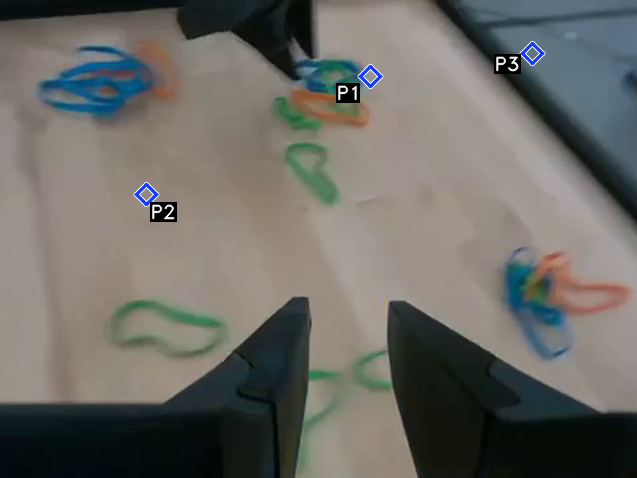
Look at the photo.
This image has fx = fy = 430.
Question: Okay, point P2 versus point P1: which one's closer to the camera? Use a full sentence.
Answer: From the camera's viewpoint, the closer of point P2 and point P1 is point P2.

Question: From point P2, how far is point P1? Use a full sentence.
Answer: The direct distance between point P2 and point P1 works out to 27.3 centimetres.

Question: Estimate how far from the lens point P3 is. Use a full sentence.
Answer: The distance between the lens and point P3 is 228.8 centimetres.

